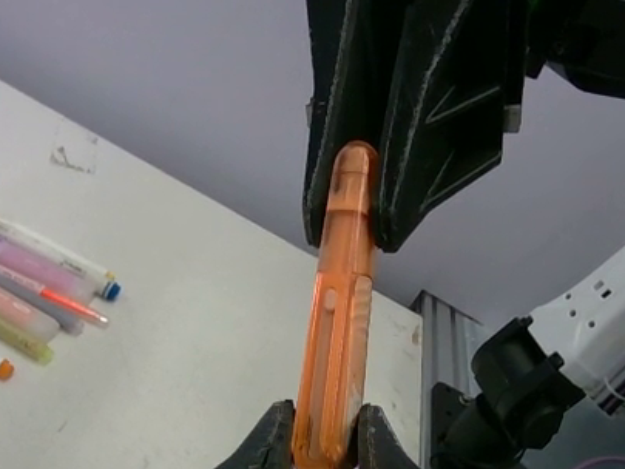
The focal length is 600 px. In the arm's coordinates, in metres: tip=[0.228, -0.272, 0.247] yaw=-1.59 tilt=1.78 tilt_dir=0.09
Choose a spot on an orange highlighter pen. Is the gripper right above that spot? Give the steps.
Orange highlighter pen: pixel (331, 397)
Where the gripper would land: (335, 412)
Error right in the picture ≈ -0.006 m
Error up in the picture ≈ -0.009 m (as if seen from straight overhead; perspective puts the point's pixel above the landing spot)
Picture right, in the arm's axes = (cos(yaw), sin(yaw)) = (cos(-1.59), sin(-1.59)) = (-0.019, -1.000)
Picture up, in the arm's axes = (-sin(yaw), cos(yaw)) = (1.000, -0.019)
Move = error right * picture right + error up * picture up = -0.006 * (-0.019, -1.000) + (-0.009) * (1.000, -0.019) = (-0.009, 0.006) m
New position = tip + move = (0.228, -0.272) + (-0.009, 0.006) = (0.219, -0.266) m
Distance to move = sqrt((-0.009)^2 + 0.006^2) = 0.011 m
Lined up (within 0.02 m)? 0.011 < 0.02, so yes
